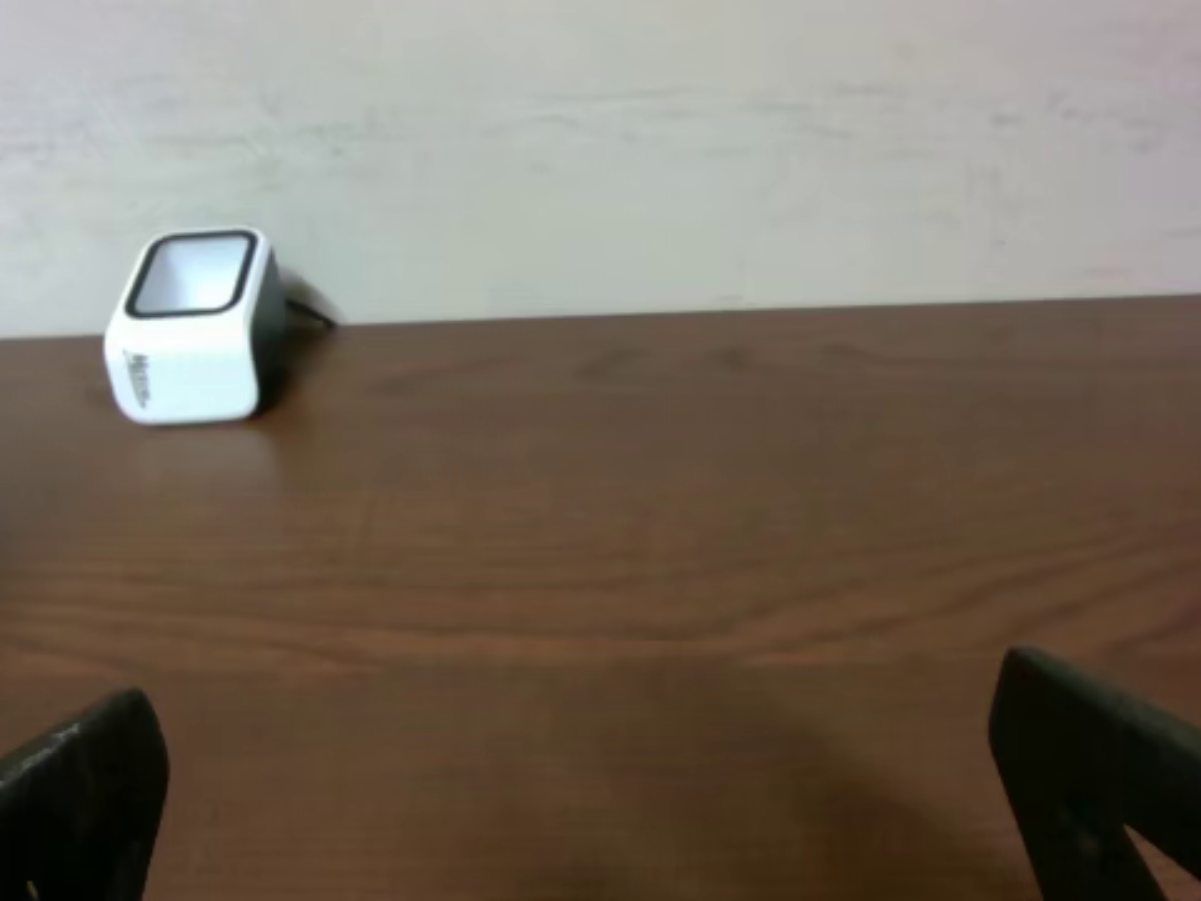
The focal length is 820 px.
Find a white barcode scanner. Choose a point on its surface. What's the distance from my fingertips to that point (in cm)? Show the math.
Where the fingertips would meet: pixel (553, 745), depth ≈ 9.5 cm
White barcode scanner: pixel (198, 316), depth ≈ 47.7 cm
Ahead = object depth - fingertip depth = 47.7 - 9.5 = 38.2 cm
Right of the fingertips ≈ -21.0 cm
Down from the fingertips ≈ -11.2 cm
Total distance = sqrt(ahead^2 + right^2 + down^2) = sqrt(38.2^2 + (-21.0)^2 + (-11.2)^2) = 45.0 cm
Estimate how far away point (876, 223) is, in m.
0.57
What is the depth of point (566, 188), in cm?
56.1
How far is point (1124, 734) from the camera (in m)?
0.07
